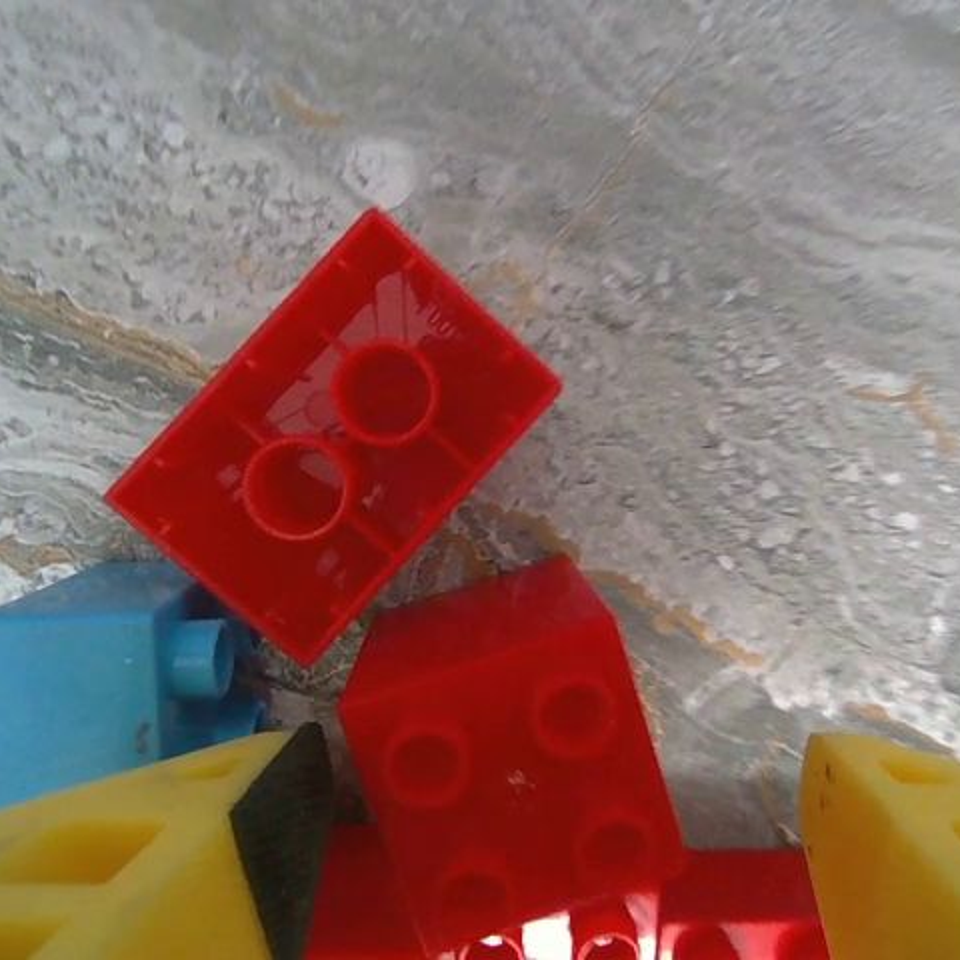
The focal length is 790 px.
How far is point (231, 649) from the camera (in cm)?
9.9
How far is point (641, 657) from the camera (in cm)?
12.6
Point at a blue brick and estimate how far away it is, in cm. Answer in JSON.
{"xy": [101, 671], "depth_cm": 8.6}
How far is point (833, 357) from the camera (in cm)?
12.5
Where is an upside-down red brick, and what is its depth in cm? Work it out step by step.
Position in the image: (339, 433)
Endpoints: (205, 582), (469, 298)
Span in pixels = √((469 - 205)² + (582 - 298)²) = 388 px
True span ≈ 4.6 cm
Distance = focal length · true span / span in pixels = 790 · 4.6 / 388 = 9.4 cm
